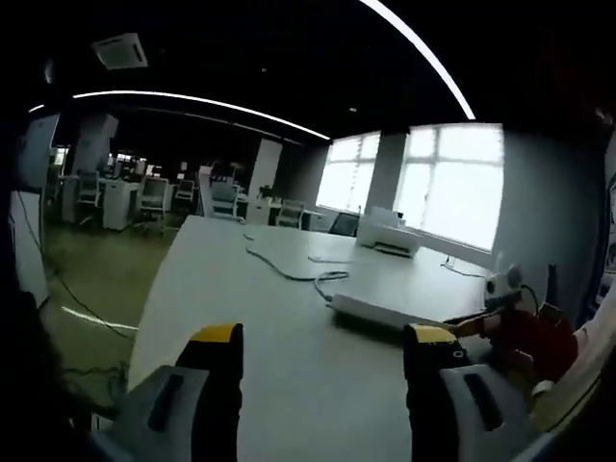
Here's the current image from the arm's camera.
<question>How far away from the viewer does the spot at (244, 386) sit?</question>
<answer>Approximately 14.9 cm</answer>
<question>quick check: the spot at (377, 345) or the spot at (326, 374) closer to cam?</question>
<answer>The spot at (326, 374)</answer>
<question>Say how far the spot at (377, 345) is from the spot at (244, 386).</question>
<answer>Approximately 20.8 cm</answer>
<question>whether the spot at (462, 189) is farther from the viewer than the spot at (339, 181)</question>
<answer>No</answer>
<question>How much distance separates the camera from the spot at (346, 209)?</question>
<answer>Approximately 421.4 cm</answer>
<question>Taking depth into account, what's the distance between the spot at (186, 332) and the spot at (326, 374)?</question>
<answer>Approximately 18.3 cm</answer>
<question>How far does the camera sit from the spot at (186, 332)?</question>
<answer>Approximately 19.3 cm</answer>
